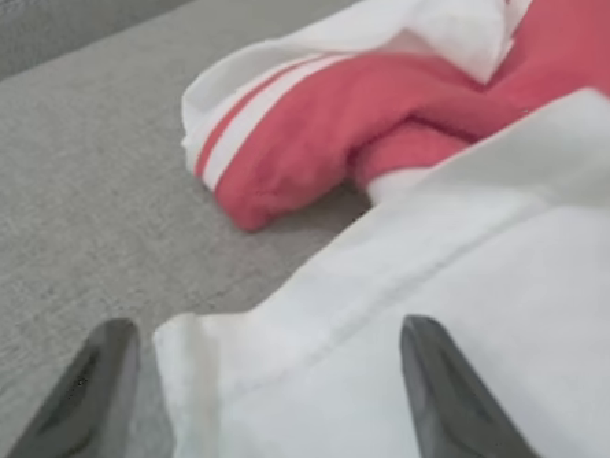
Of the point at <18, 207> and the point at <588, 177>, the one in front from the camera's view is the point at <588, 177>.
The image puts the point at <221, 277> at a depth of 14.6 cm.
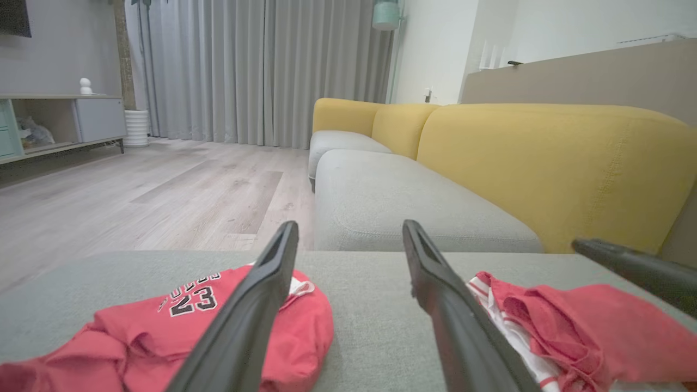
Of the grey seat near <381, 202> and the crumpled jersey near <136, 332>, the one in front from the camera's view is the crumpled jersey.
The image puts the folded red garment near <599, 316> at a depth of 23.1 cm.
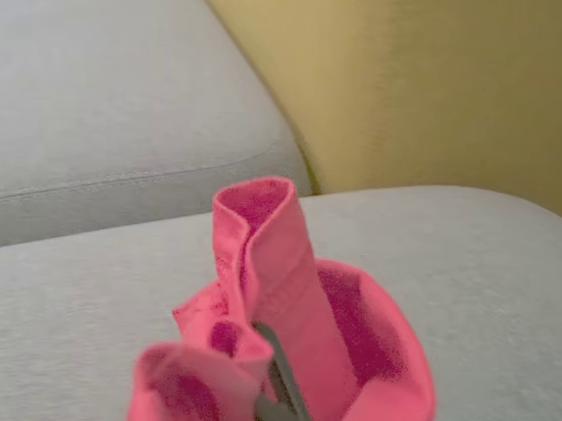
The image puts the yellow backrest near <442, 27> at a depth of 42.0 cm.
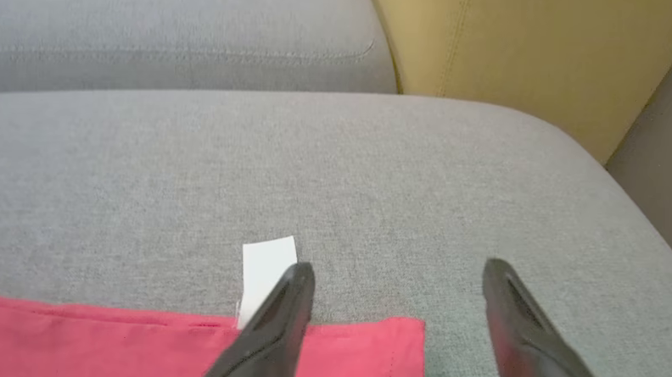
The image puts the white tag near <265, 268> at a depth of 20.3 cm.
